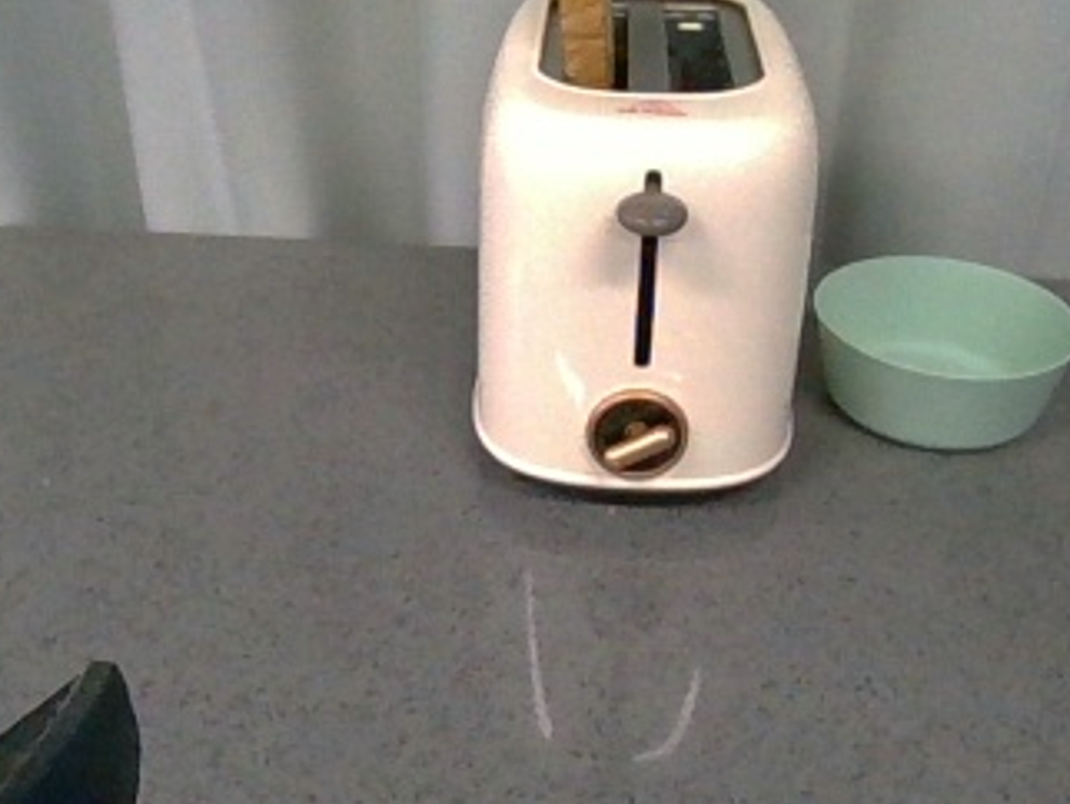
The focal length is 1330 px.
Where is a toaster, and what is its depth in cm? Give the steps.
Position in the image: (649, 204)
Opposite edges: (478, 233), (807, 244)
Apparent size = sqrt((807 - 478)^2 + (244 - 233)^2) = 329 px
Physical size: about 12.4 cm
Depth = focal length * physical size / apparent size = 1330 * 12.4 / 329 = 50.1 cm
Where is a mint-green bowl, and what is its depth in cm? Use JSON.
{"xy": [922, 323], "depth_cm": 66.5}
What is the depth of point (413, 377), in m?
0.645
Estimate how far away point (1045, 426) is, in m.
0.616
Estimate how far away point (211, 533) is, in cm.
53.4
